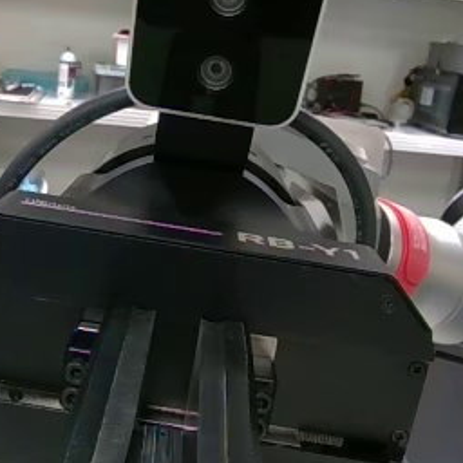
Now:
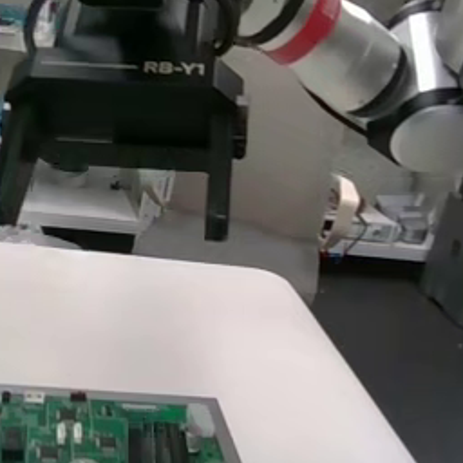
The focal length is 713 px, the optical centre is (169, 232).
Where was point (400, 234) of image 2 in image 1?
hidden
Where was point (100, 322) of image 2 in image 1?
hidden
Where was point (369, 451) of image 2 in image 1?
out of view
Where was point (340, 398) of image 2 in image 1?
out of view
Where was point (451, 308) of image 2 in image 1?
out of view
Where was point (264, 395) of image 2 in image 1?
out of view
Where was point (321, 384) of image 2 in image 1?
out of view
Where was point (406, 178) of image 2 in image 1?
hidden
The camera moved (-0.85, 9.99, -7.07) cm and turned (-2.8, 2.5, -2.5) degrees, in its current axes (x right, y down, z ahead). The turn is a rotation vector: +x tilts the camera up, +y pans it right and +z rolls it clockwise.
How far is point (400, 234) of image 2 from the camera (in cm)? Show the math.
Match in image 1: hidden, so can't triangulate
Depth by eye ≈ 312.6 cm
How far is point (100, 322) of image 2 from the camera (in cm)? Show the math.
Match in image 1: hidden, so can't triangulate
Depth by eye ≈ 87.5 cm
